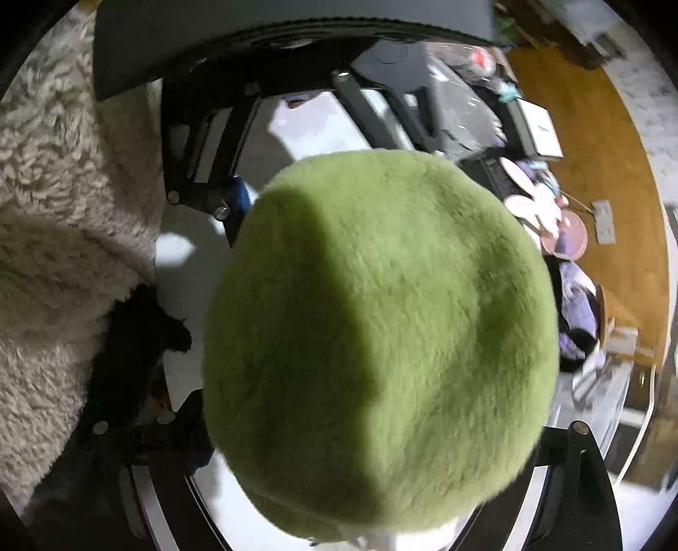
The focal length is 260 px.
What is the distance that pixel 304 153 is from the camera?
228 millimetres

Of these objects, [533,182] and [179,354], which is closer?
[179,354]

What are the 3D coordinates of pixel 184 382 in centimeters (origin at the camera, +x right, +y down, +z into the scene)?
(-13.9, 7.9, 19.1)

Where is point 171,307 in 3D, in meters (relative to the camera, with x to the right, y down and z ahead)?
(-0.144, 0.013, 0.188)

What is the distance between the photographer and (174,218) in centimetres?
18.6

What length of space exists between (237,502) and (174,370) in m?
0.171

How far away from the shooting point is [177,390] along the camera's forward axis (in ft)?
0.618

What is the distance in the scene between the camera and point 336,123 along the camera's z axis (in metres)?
0.240

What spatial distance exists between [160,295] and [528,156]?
1.523 feet

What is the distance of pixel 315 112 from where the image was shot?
23.0 centimetres

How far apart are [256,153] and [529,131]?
0.355m

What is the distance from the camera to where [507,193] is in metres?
0.276

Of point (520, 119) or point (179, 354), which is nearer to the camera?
point (179, 354)

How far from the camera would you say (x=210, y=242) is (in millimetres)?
200

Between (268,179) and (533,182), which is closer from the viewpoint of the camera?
(268,179)

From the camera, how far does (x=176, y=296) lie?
0.624ft

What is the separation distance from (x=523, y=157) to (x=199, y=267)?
0.421m
